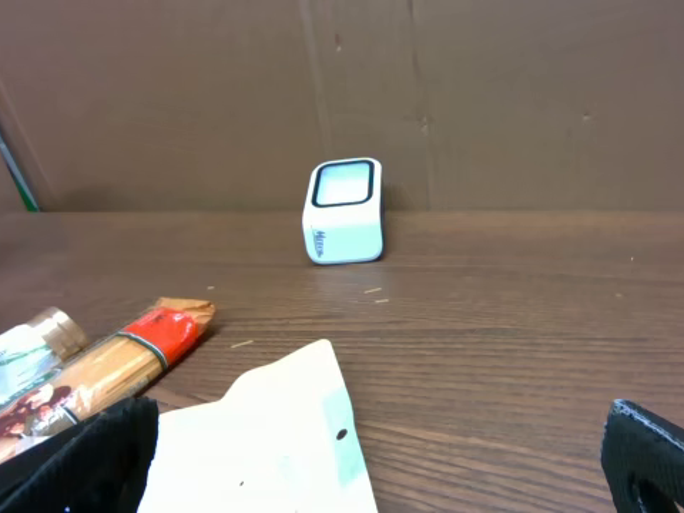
Measured sideways from the fingers, the position of the package at pixel (x=116, y=368) is 17.5cm left.
In the left-right direction, the white cube-shaped scanner at pixel (x=341, y=220) is displaced from the claw by 4.2cm left.
Projected onto the approach axis, the distance from the fingertips to the package at pixel (x=116, y=368) comes to 17.4cm.
